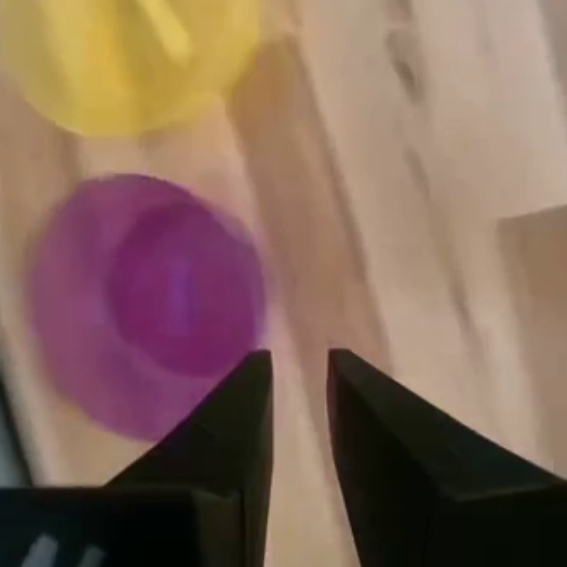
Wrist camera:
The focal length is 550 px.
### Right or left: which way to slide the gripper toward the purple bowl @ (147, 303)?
Left, that's it.

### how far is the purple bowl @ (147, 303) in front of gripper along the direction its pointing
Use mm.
167 millimetres in the pointing direction.

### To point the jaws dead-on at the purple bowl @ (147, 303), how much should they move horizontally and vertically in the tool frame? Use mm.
Go 67 millimetres to the left and 56 millimetres down.

